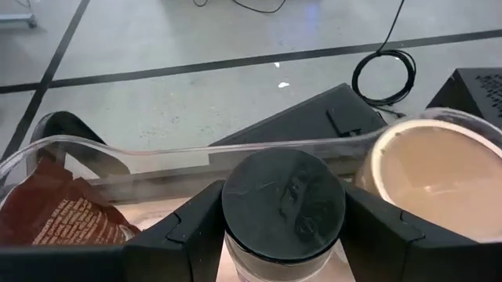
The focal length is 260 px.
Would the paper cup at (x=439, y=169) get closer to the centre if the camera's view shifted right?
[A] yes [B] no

[A]

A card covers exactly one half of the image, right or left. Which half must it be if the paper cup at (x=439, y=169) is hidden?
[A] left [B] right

[B]

